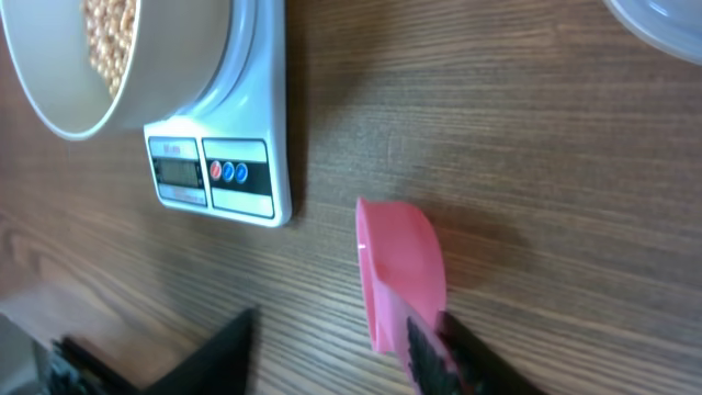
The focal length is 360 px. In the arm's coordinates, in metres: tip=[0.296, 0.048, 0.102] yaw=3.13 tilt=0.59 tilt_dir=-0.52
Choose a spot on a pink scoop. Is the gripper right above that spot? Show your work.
Pink scoop: pixel (406, 237)
Spot straight below the gripper: (439, 249)
Error right in the picture: about -0.012 m
Error up in the picture: about 0.006 m
Picture right, in the arm's axes = (cos(yaw), sin(yaw)) = (cos(3.13), sin(3.13)) = (-1.000, 0.012)
Picture up, in the arm's axes = (-sin(yaw), cos(yaw)) = (-0.012, -1.000)
Move = error right * picture right + error up * picture up = -0.012 * (-1.000, 0.012) + 0.006 * (-0.012, -1.000) = (0.012, -0.006) m
New position = tip + move = (0.296, 0.048) + (0.012, -0.006) = (0.308, 0.042) m
Length of the move = sqrt(0.012^2 + (-0.006)^2) = 0.013 m
Lined up (within 0.02 m)? 0.013 < 0.02, so yes
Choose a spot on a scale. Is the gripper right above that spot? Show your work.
Scale: pixel (215, 147)
Spot straight below the gripper: (439, 249)
Error right in the picture: about -0.171 m
Error up in the picture: about 0.044 m
Picture right, in the arm's axes = (cos(yaw), sin(yaw)) = (cos(3.13), sin(3.13)) = (-1.000, 0.012)
Picture up, in the arm's axes = (-sin(yaw), cos(yaw)) = (-0.012, -1.000)
Move = error right * picture right + error up * picture up = -0.171 * (-1.000, 0.012) + 0.044 * (-0.012, -1.000) = (0.170, -0.046) m
New position = tip + move = (0.296, 0.048) + (0.170, -0.046) = (0.466, 0.002) m
Length of the move = sqrt(0.170^2 + (-0.046)^2) = 0.176 m
Lined up (within 0.02 m)? 0.176 >= 0.02, so no
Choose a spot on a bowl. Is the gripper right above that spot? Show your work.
Bowl: pixel (181, 26)
Spot straight below the gripper: (439, 249)
Error right in the picture: about -0.114 m
Error up in the picture: about 0.103 m
Picture right, in the arm's axes = (cos(yaw), sin(yaw)) = (cos(3.13), sin(3.13)) = (-1.000, 0.012)
Picture up, in the arm's axes = (-sin(yaw), cos(yaw)) = (-0.012, -1.000)
Move = error right * picture right + error up * picture up = -0.114 * (-1.000, 0.012) + 0.103 * (-0.012, -1.000) = (0.113, -0.104) m
New position = tip + move = (0.296, 0.048) + (0.113, -0.104) = (0.409, -0.056) m
Length of the move = sqrt(0.113^2 + (-0.104)^2) = 0.154 m
Lined up (within 0.02 m)? 0.154 >= 0.02, so no
